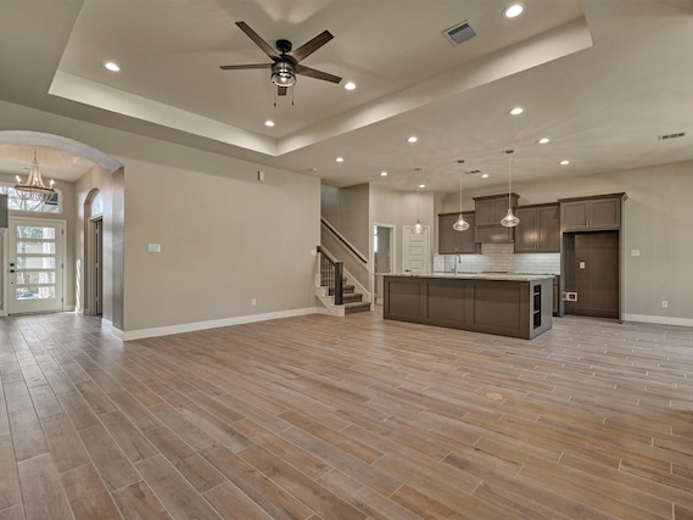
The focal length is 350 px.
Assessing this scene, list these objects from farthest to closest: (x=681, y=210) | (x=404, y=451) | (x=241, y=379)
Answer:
1. (x=681, y=210)
2. (x=241, y=379)
3. (x=404, y=451)

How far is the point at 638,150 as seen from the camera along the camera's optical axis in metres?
6.15

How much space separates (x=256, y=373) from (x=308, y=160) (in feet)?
14.2

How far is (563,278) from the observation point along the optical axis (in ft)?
25.8

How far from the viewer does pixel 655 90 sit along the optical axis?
13.1ft

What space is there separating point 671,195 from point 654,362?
4502 millimetres

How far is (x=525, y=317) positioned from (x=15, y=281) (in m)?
10.5

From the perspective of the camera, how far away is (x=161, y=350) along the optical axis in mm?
4642

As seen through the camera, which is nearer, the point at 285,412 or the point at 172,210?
the point at 285,412

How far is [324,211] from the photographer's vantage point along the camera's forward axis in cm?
1021

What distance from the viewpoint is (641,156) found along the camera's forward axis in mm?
6495

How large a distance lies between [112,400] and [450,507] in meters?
2.84

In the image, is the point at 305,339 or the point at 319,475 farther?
the point at 305,339

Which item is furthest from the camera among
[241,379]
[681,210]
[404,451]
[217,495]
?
[681,210]

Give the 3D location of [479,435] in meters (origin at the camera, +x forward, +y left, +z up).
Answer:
(2.43, -0.92, -1.21)

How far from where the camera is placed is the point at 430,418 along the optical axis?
8.78ft

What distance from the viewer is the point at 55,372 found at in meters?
3.73

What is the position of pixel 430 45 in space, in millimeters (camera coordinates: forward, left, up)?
(3632, -866, 2222)

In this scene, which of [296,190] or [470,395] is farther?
[296,190]

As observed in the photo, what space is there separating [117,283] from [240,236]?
2.14 m

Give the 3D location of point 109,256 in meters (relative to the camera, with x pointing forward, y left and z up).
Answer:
(6.02, 4.15, 0.06)

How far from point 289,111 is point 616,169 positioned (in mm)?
6911

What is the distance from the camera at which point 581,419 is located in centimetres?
269
